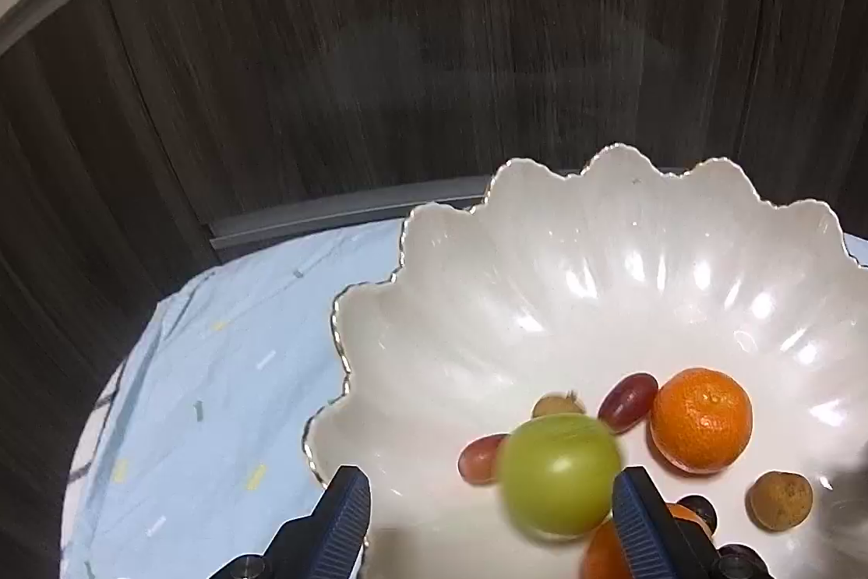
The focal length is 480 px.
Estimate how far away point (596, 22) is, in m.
0.333
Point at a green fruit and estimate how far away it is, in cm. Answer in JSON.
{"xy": [559, 464], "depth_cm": 16.2}
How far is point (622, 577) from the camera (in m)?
0.139
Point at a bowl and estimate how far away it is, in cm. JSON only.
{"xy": [611, 271], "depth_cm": 26.1}
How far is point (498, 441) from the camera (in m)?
0.204
